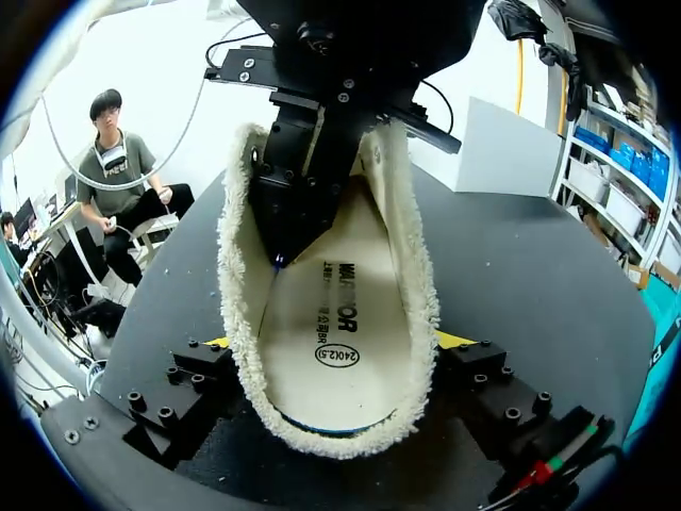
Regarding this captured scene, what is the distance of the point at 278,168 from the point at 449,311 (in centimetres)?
13.2

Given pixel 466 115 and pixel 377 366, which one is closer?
pixel 377 366

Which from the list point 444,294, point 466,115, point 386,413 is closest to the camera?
point 386,413

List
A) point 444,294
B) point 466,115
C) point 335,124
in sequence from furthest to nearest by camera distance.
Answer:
point 466,115
point 444,294
point 335,124

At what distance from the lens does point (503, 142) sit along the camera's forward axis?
237 millimetres

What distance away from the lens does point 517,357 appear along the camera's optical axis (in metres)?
0.096

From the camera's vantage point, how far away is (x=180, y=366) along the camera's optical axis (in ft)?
0.197

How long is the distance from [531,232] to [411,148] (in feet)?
0.872

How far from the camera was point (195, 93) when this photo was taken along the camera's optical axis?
37.38 inches

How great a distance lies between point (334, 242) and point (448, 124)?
261 mm

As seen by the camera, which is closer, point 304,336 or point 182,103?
point 304,336

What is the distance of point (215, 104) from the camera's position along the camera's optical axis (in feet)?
3.466

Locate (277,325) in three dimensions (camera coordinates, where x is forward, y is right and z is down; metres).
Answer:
(0.094, -0.029, 0.032)

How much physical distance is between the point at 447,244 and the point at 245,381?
0.606 ft

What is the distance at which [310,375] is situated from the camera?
7.5cm

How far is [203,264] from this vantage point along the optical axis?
0.546 feet

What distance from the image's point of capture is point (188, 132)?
1.113 metres

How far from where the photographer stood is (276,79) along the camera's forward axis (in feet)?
0.244

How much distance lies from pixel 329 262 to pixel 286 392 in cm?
7.7

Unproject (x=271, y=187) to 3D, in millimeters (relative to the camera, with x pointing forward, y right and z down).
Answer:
(106, -35, -33)

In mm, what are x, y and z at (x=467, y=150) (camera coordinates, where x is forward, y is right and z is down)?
(245, 168, -138)

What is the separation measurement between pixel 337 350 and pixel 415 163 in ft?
1.241

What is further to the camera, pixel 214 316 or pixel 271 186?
pixel 214 316
